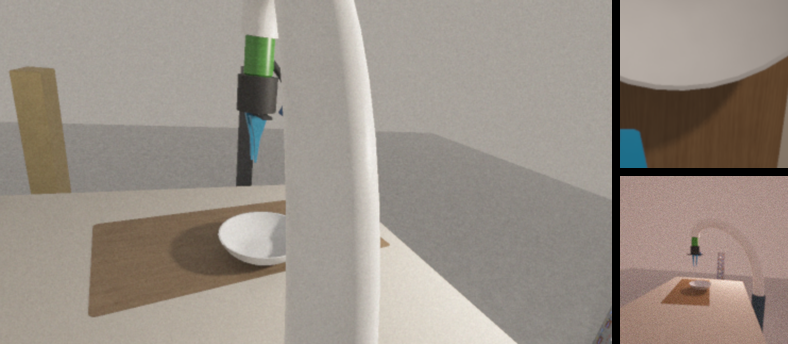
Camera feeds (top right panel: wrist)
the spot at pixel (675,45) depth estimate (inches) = 10.6
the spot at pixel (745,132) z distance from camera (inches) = 13.4
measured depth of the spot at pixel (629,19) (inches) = 10.4
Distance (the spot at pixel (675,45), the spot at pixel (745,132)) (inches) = 4.0
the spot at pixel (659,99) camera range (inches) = 12.3
